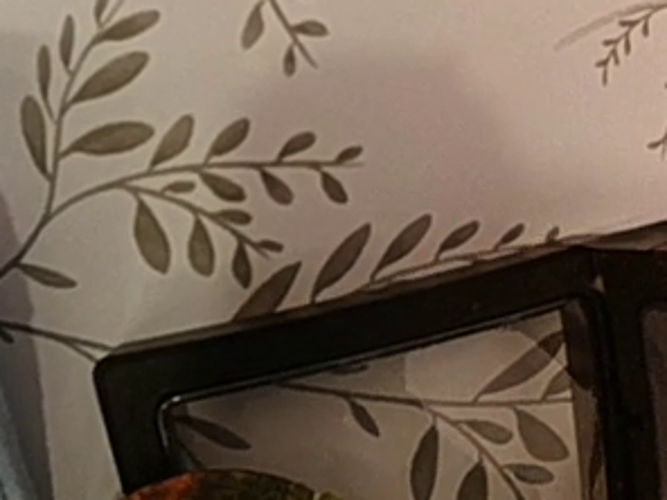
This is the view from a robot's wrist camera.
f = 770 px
Prompt: Please report the distance between the lens and the spot at <348, 131>. In inches, please. Round it. Say it as you would aloud.
Response: Four inches.

Prompt: Please report the distance between the lens and the spot at <68, 158>. In inches, please. Round it. Say it as you would aloud.
Response: Four inches.

Prompt: Please report the distance between the lens and the spot at <548, 402>. In inches, please. Round it. Say it as you would aloud.
Response: Four inches.

Prompt: Please report the distance between the lens and the spot at <548, 332>. In inches, please. Round it. Say it as you would aloud.
Response: Four inches.

Prompt: Please report the distance between the lens and the spot at <149, 251>. In inches, please. Round it. Say it as you would aloud.
Response: Four inches.

Prompt: Please report the distance between the lens and the spot at <575, 156>. In inches, please. Round it. Say it as you would aloud.
Response: Four inches.

Prompt: Tell me the distance from the viewpoint to the spot at <363, 384>. In inches, please. Round it. Say it as you would aloud.
Response: Four inches.

